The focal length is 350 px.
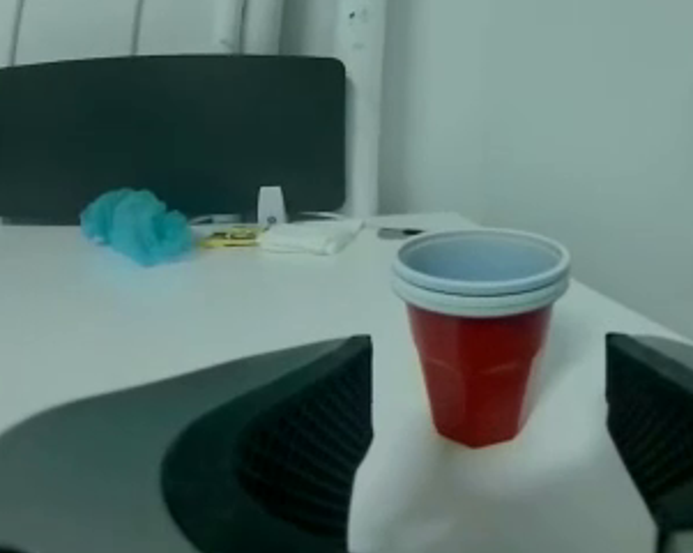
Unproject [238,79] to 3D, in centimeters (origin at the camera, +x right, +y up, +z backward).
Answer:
(-17.8, 27.1, -48.6)

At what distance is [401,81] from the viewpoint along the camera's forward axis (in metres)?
0.616

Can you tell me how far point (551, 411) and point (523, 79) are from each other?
53.0 centimetres

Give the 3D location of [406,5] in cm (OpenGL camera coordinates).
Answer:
(7.6, 52.7, -55.8)

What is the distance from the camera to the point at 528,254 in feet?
0.444

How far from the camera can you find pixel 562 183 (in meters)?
0.417

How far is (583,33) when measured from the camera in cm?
29.9

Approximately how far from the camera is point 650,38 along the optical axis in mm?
204

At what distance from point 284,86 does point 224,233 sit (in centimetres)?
22.5

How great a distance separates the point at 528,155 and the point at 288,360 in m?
0.543

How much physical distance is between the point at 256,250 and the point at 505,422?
0.369 metres

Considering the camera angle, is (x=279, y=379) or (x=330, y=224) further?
(x=330, y=224)

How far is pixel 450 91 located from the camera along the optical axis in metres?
0.613

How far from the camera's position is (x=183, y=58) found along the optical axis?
1.555 feet

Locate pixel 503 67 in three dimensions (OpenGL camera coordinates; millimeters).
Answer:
(266, 382, -516)

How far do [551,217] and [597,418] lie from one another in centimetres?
40.2

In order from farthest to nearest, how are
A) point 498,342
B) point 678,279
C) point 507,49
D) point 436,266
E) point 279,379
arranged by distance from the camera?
point 507,49 > point 678,279 > point 436,266 > point 498,342 > point 279,379

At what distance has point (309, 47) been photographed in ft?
1.894

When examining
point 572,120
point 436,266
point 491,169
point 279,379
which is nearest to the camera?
point 279,379

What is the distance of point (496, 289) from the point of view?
0.110 metres

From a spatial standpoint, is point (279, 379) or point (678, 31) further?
point (678, 31)

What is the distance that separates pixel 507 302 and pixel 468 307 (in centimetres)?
1.3

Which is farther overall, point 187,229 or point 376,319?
point 187,229
